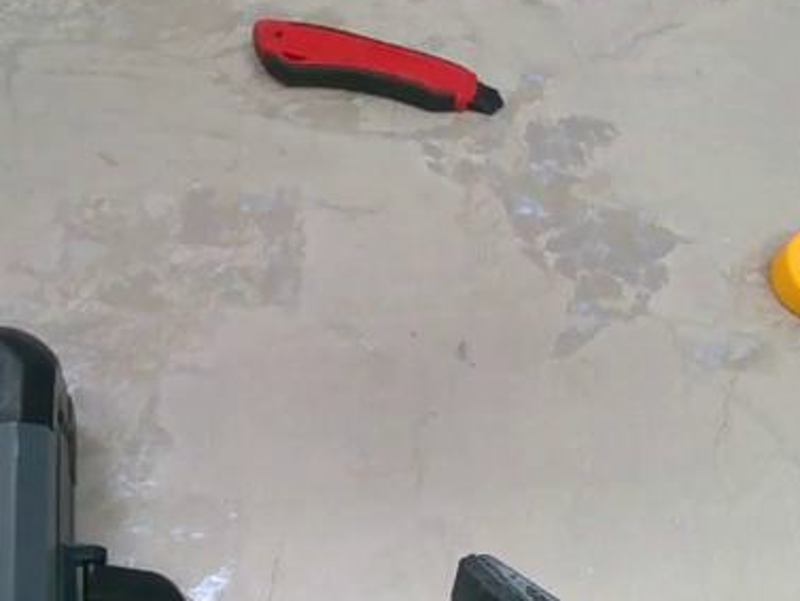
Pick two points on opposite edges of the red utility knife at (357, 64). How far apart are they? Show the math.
Physical span ~ 15.0 cm
Edge pixels: (254, 47), (491, 87)
Span in pixels = sqrt((491 - 254)**2 + (87 - 47)**2) = 240 px
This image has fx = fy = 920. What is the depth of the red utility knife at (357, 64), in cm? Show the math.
Distance from the camera = focal length * physical span / span in pixels = 920 * 15.0 / 240 = 57.5 cm
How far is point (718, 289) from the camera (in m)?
0.537
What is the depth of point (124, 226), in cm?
53.6
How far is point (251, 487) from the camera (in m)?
0.479
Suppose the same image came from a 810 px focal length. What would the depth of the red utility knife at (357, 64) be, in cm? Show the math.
Distance from the camera = focal length * physical span / span in pixels = 810 * 15.0 / 240 = 50.6 cm
